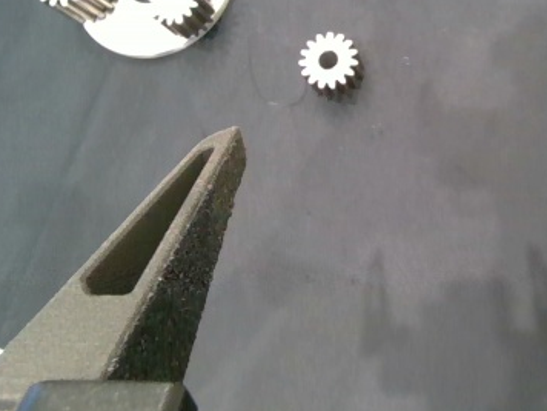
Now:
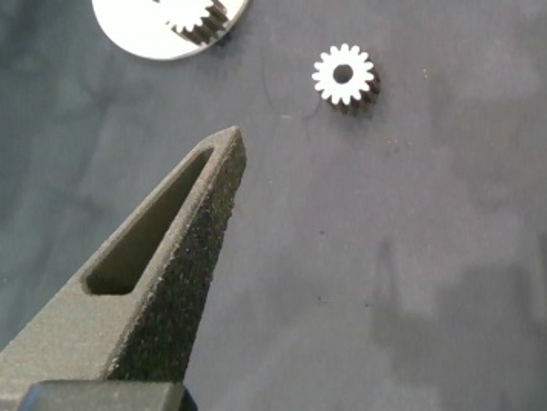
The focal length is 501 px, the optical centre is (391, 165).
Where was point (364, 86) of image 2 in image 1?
[349, 71]
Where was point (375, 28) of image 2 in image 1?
[358, 18]
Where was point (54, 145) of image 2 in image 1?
[42, 135]
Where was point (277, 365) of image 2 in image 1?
[266, 343]
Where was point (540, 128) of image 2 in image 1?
[515, 110]
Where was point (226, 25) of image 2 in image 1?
[213, 17]
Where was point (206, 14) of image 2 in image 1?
[195, 6]
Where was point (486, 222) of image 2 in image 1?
[466, 199]
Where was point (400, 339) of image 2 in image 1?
[386, 313]
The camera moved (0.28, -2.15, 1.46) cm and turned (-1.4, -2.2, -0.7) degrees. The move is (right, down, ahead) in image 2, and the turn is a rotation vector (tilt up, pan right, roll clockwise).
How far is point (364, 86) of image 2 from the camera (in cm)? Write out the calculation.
Match in image 1: (349, 71)
Lens distortion: small
With the camera's turn undone = (349, 71) rotated by (1.4, 2.2, 0.7) degrees = (369, 58)
Disparity in y = 58 − 86 = -28 px
Pixels from centre = 58 − 165 = -107 px
Depth = (focal length × move down − pixels from centre × move ahead) ÷ disparity = (501 × (-2.15) − (-107) × 1.46) ÷ (-28) = (-1077.15 − (-156.22)) ÷ (-28) = -920.93 ÷ (-28) = 32.9 cm
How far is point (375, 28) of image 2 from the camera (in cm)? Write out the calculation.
Match in image 1: (358, 18)
Lens distortion: small
With the camera's turn undone = (358, 18) rotated by (1.4, 2.2, 0.7) degrees = (379, 5)
Disparity in y = 5 − 28 = -23 px
Pixels from centre = 5 − 165 = -160 px
Depth = (focal length × move down − pixels from centre × move ahead) ÷ disparity = (501 × (-2.15) − (-160) × 1.46) ÷ (-23) = (-1077.15 − (-233.6)) ÷ (-23) = -843.55 ÷ (-23) = 36.7 cm
